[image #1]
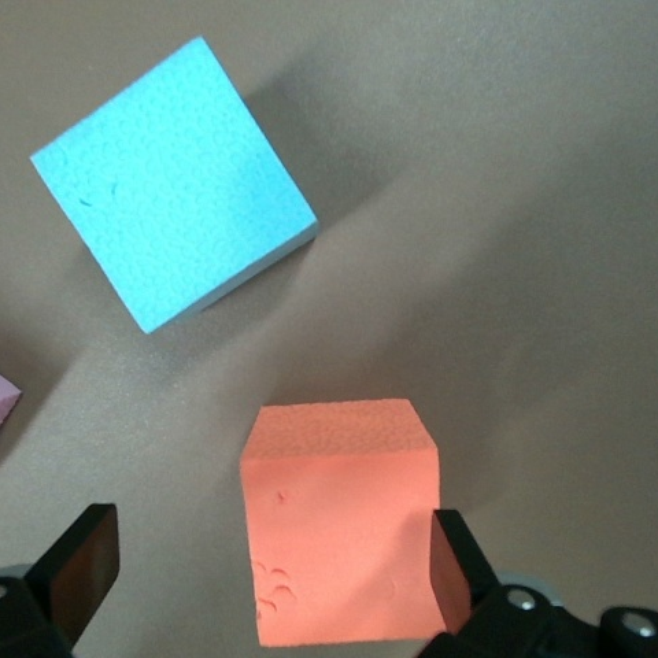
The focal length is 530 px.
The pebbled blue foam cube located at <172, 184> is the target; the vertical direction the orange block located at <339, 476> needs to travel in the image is up.
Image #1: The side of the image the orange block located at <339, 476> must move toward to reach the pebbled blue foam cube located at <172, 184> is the left.
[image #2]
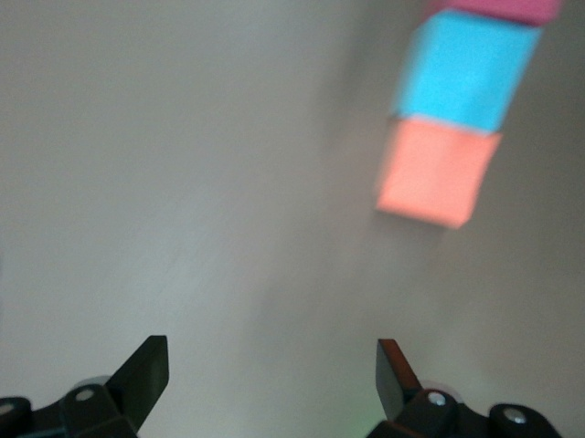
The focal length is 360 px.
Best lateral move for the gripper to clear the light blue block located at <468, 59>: left.
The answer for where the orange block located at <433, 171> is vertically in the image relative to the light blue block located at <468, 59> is down.
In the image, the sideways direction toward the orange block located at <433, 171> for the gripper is right.
